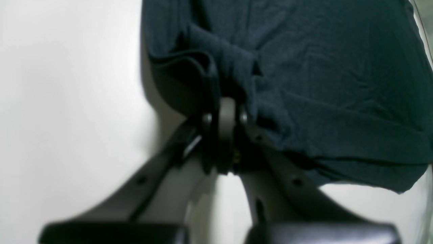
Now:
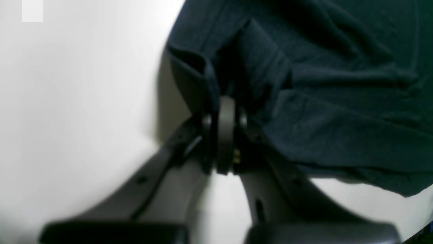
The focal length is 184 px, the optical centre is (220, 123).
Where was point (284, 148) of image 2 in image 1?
hidden
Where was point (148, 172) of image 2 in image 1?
on the gripper
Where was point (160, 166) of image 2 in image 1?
on the gripper
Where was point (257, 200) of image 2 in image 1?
on the gripper
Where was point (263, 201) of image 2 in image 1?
on the gripper
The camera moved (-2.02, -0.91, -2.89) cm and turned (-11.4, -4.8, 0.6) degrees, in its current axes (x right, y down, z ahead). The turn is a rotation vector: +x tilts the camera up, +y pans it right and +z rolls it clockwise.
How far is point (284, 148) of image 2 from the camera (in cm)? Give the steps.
Same point in image 1: hidden, so can't triangulate
Depth ≈ 15.8 cm
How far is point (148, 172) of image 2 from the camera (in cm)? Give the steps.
Same point in image 1: it moves with the camera, so can't triangulate
Depth ≈ 6.7 cm
